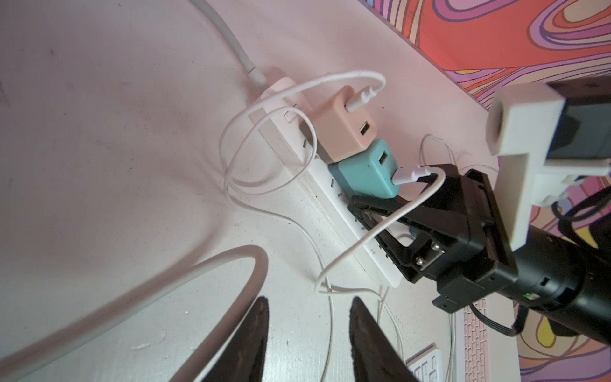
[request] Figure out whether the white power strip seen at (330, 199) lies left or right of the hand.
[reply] Right
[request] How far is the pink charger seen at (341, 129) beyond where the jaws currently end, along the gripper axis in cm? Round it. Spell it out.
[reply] Nine centimetres
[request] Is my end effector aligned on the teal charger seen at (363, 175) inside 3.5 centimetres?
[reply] No
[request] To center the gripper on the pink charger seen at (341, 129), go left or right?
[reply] Right
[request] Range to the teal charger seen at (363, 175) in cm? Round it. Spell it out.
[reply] Seventeen centimetres
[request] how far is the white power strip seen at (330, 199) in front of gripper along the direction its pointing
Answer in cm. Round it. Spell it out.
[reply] Ten centimetres
